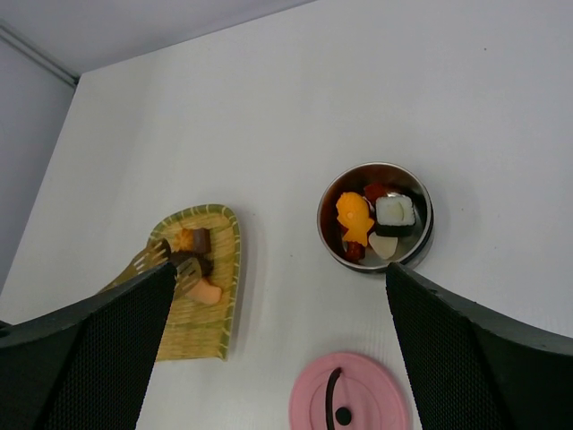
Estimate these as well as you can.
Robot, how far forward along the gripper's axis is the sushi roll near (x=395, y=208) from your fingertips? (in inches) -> roughly 6.9 inches
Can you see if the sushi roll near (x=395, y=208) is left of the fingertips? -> no
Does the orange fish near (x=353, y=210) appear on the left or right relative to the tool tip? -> right
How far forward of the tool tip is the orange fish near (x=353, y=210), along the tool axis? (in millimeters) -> roughly 177 millimeters
